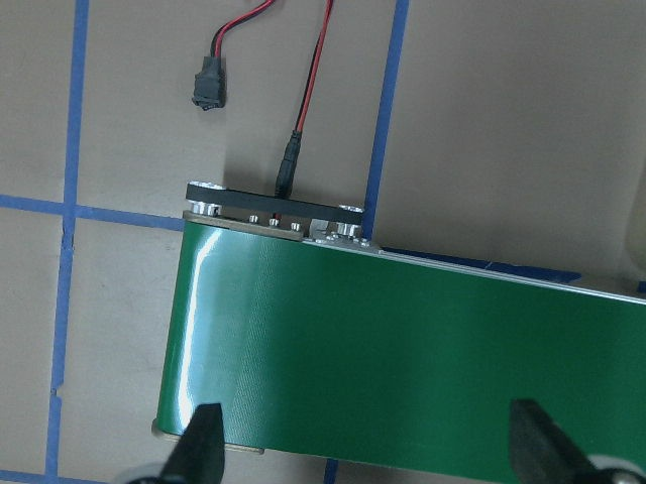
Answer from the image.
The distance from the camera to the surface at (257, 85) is 36.6 centimetres.
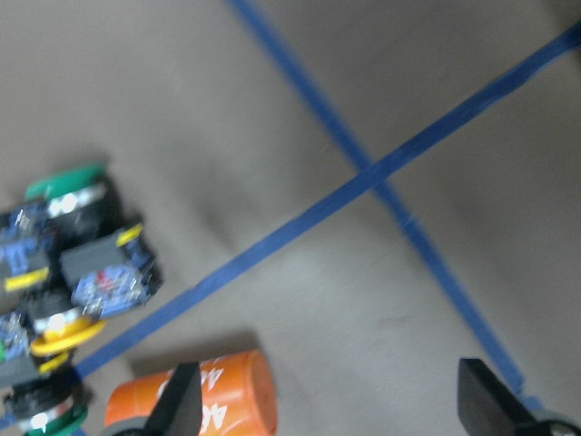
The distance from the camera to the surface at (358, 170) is 22.7 centimetres.
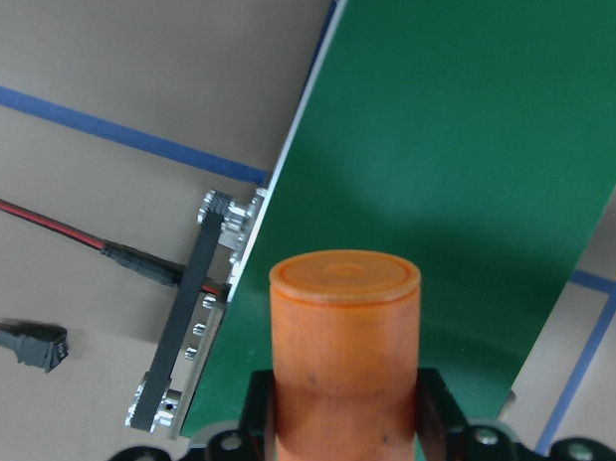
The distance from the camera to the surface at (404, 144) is 20.3 centimetres.
